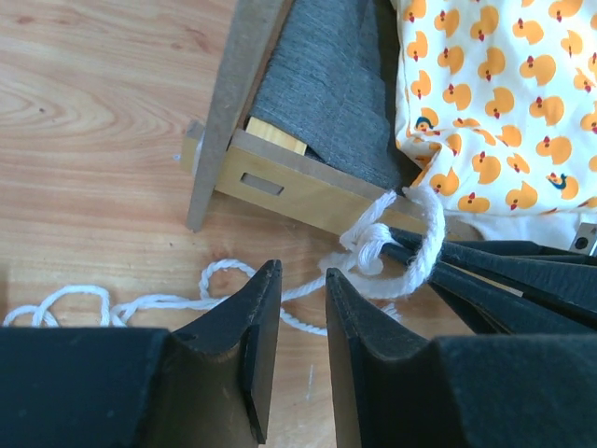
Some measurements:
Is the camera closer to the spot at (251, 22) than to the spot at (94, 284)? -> Yes
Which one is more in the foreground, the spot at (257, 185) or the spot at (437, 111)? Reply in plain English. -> In the depth comparison of the spot at (257, 185) and the spot at (437, 111), the closer one is the spot at (257, 185).
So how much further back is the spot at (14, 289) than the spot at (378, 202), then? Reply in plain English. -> Behind the spot at (378, 202), at a greater camera distance, sits the spot at (14, 289), by 0.031 m.
